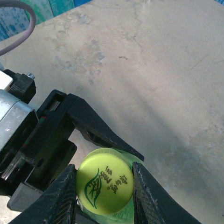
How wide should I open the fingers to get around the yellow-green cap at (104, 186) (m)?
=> 0.027 m
